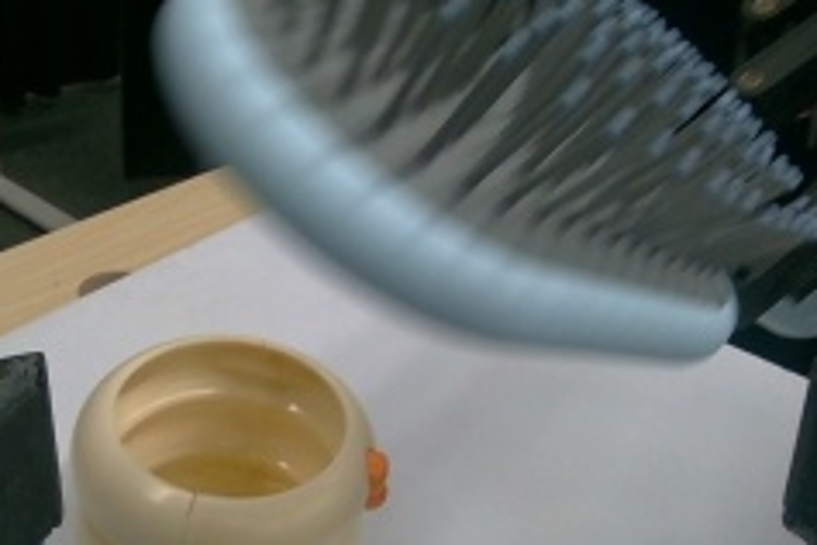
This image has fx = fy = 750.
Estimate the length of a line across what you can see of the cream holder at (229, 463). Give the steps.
Real size ~ 8.9 cm
Edge pixels: (81, 515), (360, 515)
Size in pixels = 360 - 81 = 279 px
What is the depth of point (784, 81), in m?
0.18
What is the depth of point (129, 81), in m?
1.55
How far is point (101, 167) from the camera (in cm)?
196.2
